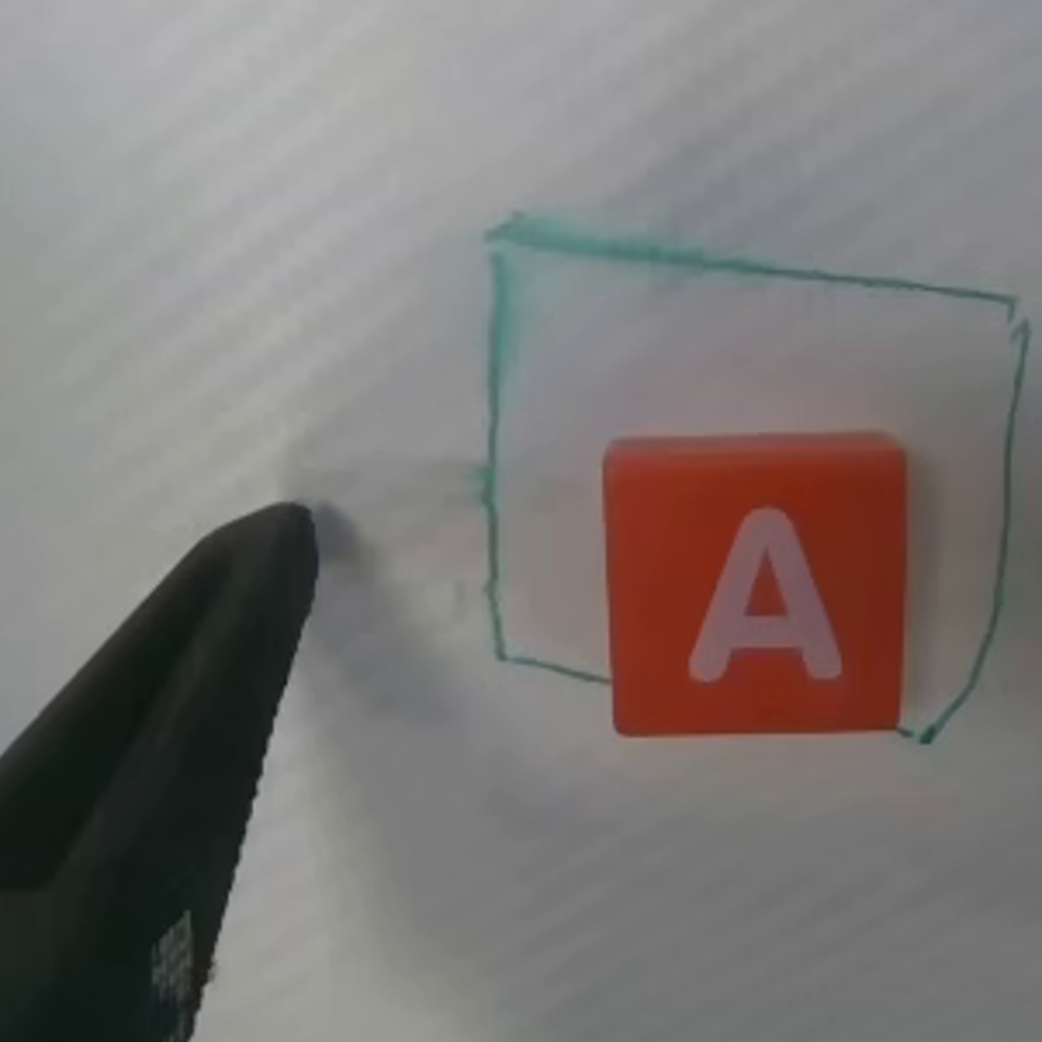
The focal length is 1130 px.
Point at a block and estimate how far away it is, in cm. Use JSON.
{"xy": [752, 521], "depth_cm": 11.0}
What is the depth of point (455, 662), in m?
0.130
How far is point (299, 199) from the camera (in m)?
0.117
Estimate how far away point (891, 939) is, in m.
0.138
